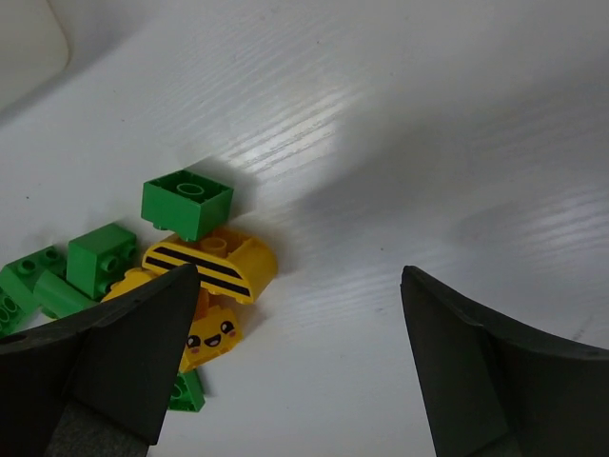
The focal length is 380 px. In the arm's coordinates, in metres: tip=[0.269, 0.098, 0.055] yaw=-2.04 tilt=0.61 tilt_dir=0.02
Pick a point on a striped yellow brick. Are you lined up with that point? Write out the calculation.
Striped yellow brick: at (211, 267)
Going straight down, the gripper lands at: (329, 235)
Error right in the image: about -0.049 m
Error up in the image: about -0.010 m
Image right, in the arm's axes = (cos(yaw), sin(yaw)) = (cos(-2.04), sin(-2.04)) = (-0.452, -0.892)
Image up, in the arm's axes = (-sin(yaw), cos(yaw)) = (0.892, -0.452)
Move = error right * image right + error up * image up = -0.049 * (-0.452, -0.892) + (-0.010) * (0.892, -0.452) = (0.013, 0.048) m
New position = tip + move = (0.269, 0.098) + (0.013, 0.048) = (0.282, 0.146) m
Distance to move = sqrt(0.013^2 + 0.048^2) = 0.050 m
Lined up (within 0.02 m)? 0.050 >= 0.02, so no
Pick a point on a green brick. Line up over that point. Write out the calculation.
Green brick: at (186, 204)
Going straight down, the gripper lands at: (329, 235)
Error right in the image: about -0.059 m
Error up in the image: about 0.021 m
Image right, in the arm's axes = (cos(yaw), sin(yaw)) = (cos(-2.04), sin(-2.04)) = (-0.452, -0.892)
Image up, in the arm's axes = (-sin(yaw), cos(yaw)) = (0.892, -0.452)
Move = error right * image right + error up * image up = -0.059 * (-0.452, -0.892) + 0.021 * (0.892, -0.452) = (0.045, 0.043) m
New position = tip + move = (0.269, 0.098) + (0.045, 0.043) = (0.314, 0.141) m
Distance to move = sqrt(0.045^2 + 0.043^2) = 0.062 m
Already lined up (within 0.02 m)? 0.062 >= 0.02, so no
